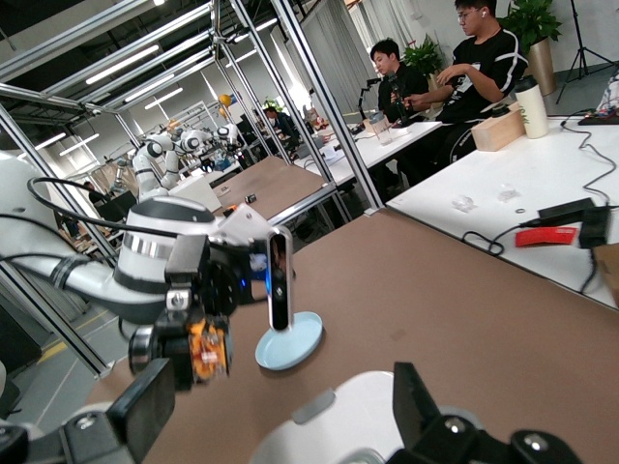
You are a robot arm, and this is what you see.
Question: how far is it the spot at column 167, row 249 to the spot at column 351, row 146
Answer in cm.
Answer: 95.4 cm.

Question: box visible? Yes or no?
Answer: Yes.

